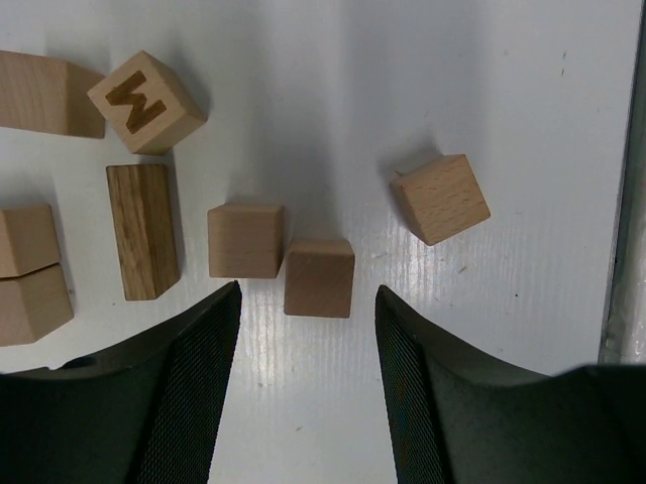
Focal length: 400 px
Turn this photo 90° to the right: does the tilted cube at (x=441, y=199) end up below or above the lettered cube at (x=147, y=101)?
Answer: below
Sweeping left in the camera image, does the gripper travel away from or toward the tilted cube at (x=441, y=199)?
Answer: away from
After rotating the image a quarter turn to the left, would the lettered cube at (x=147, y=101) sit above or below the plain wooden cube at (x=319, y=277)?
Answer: below
